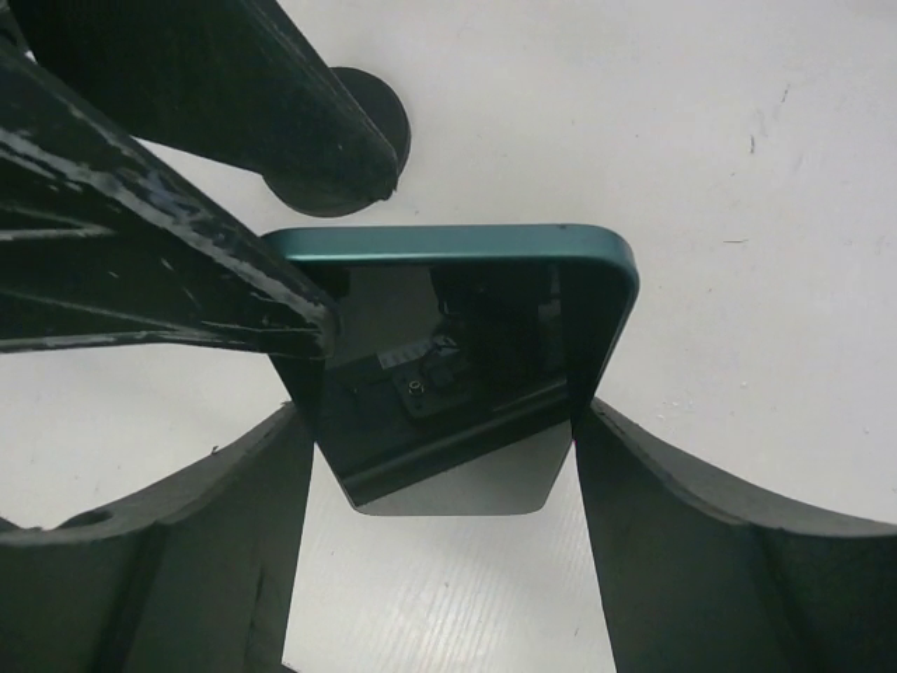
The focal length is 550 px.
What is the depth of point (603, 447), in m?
0.120
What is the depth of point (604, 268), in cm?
9.1
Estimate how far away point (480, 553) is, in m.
0.328
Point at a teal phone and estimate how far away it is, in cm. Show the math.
Pixel: (478, 337)
Endpoints: (326, 367), (636, 285)
Size in the image = sqrt((636 - 326)^2 + (367 - 285)^2) = 321 px
Physical size ≈ 6.3 cm
Depth = focal length * physical size / size in the image = 550 * 6.3 / 321 = 10.8 cm
